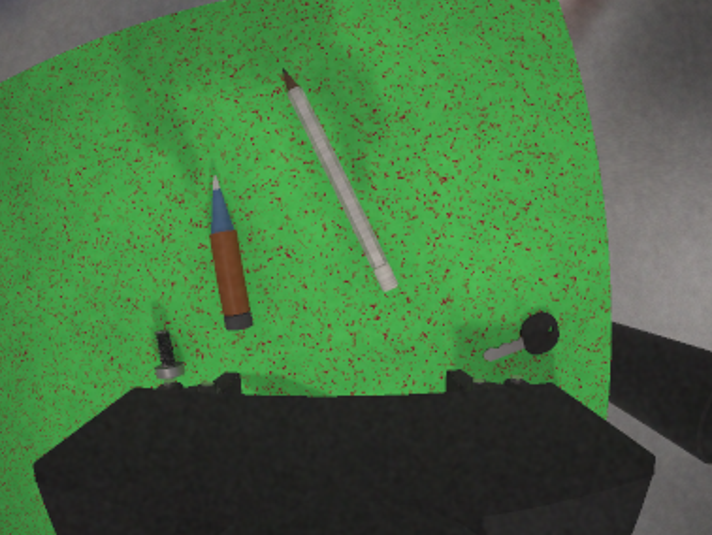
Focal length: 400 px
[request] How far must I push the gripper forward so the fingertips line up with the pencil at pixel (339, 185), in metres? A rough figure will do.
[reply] Approximately 0.07 metres.
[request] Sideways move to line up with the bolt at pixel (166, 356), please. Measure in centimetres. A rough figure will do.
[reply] 11 centimetres left.
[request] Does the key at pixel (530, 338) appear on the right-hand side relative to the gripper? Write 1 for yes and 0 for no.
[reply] 1
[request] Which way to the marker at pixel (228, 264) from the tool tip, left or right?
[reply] Left.
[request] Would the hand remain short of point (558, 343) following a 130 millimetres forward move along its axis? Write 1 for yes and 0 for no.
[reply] 0
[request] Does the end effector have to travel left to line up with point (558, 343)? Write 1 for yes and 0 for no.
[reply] 0
